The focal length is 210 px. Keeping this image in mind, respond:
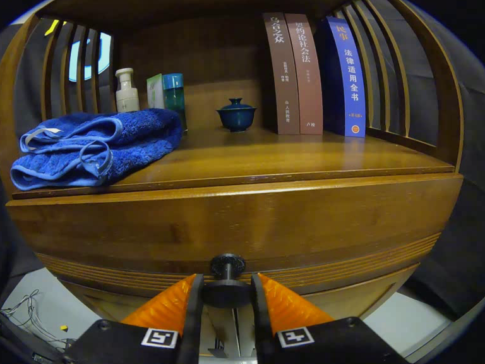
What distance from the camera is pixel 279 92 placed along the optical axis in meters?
0.286

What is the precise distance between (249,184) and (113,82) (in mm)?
481

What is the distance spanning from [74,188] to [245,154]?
15.9 cm

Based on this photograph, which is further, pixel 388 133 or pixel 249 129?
pixel 249 129

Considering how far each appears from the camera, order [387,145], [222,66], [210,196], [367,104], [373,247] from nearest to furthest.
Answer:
[210,196] → [373,247] → [387,145] → [367,104] → [222,66]

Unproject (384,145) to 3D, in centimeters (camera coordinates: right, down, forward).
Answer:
(19.4, -6.0, 23.0)

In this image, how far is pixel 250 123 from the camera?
14.27 inches

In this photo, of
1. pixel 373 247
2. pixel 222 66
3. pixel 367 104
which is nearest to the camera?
pixel 373 247

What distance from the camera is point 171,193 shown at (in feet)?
0.414

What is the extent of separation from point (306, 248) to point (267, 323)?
0.253 feet

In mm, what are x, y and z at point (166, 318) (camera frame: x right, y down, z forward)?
(-36, 76, 75)

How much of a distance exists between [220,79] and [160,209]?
0.410 m

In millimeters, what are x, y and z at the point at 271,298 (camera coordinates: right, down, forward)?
(18, 75, 99)

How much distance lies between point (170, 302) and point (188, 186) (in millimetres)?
85

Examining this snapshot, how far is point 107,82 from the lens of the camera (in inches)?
13.75

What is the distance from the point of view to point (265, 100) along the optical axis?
0.437m

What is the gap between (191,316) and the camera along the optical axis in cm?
7.9

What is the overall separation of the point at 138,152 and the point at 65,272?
6.66 inches

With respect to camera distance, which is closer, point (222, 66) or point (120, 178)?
point (120, 178)

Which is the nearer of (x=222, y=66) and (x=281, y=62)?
(x=281, y=62)

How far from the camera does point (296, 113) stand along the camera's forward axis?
299 mm

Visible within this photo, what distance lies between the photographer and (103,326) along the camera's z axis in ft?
0.159

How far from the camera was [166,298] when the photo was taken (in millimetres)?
93
